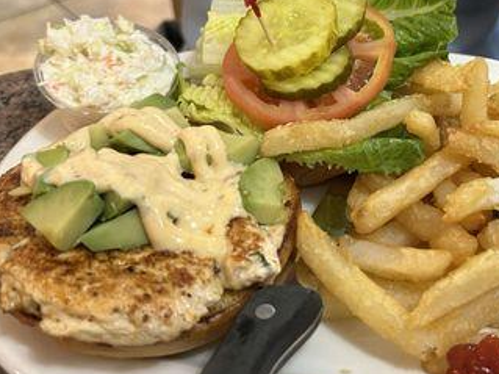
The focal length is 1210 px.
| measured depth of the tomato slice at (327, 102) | 539 millimeters |
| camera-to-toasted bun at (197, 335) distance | 448 millimeters |
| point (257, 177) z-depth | 489 millimeters |
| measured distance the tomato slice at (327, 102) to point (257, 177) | 65 millimeters |
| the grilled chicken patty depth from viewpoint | 445 millimeters |
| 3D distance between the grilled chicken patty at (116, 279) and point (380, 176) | 125 millimeters |
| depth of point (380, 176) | 512 millimeters |
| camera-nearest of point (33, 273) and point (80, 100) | point (33, 273) |
